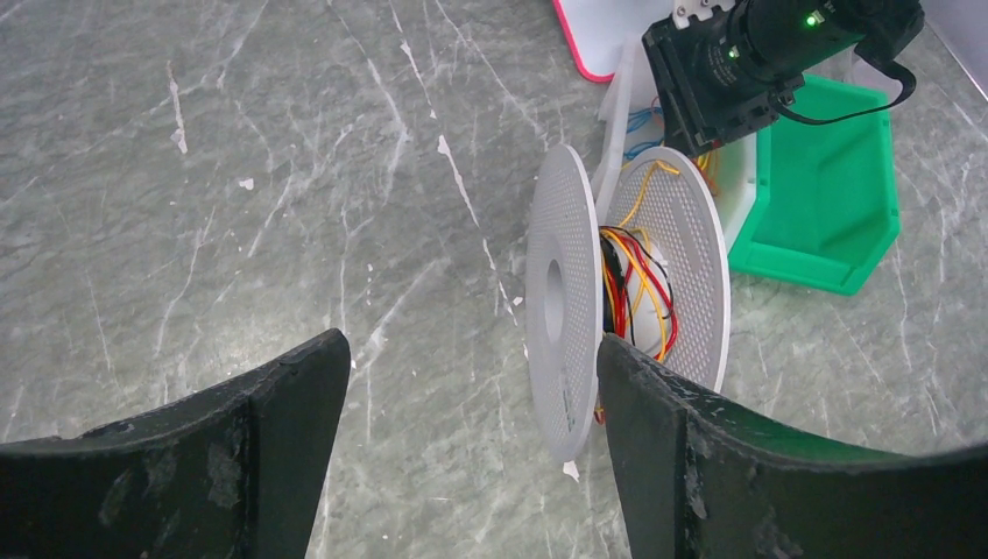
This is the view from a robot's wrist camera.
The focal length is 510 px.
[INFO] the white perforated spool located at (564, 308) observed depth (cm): 29
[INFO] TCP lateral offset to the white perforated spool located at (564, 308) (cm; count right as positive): +5
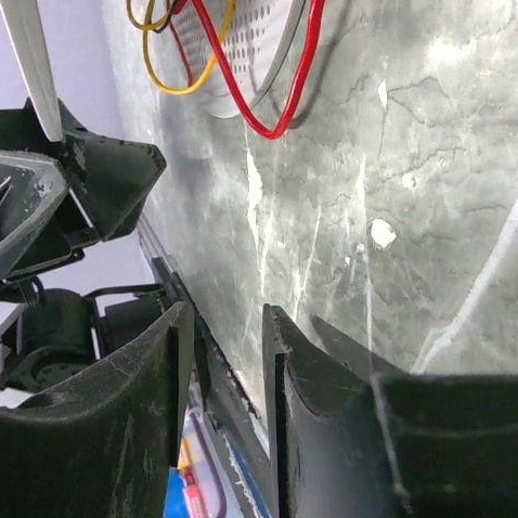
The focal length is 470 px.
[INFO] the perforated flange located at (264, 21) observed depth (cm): 14
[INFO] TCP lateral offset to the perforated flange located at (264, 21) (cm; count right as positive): +1
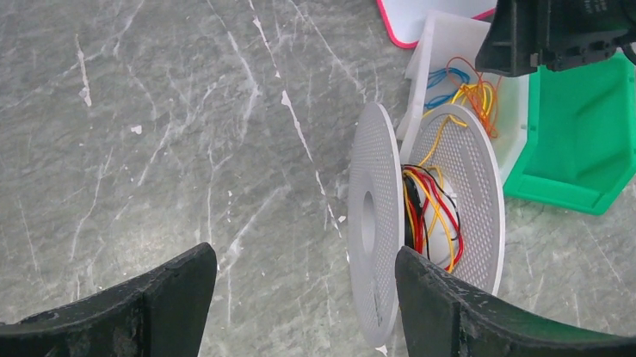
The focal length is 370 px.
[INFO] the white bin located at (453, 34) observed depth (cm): 43
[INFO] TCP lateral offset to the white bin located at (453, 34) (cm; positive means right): +16
